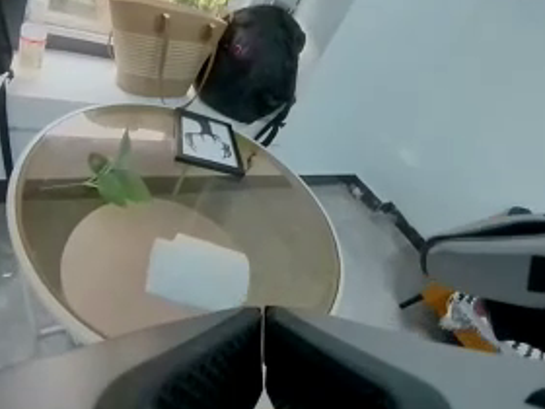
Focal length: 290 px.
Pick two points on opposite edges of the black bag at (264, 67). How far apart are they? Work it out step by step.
Actual size ≈ 29.2 cm
Edge pixels: (219, 43), (296, 84)
Size in the image = sqrt((296 - 219)^2 + (84 - 43)^2) = 87 px
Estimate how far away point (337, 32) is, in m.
1.073
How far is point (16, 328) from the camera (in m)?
0.562
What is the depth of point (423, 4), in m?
1.207
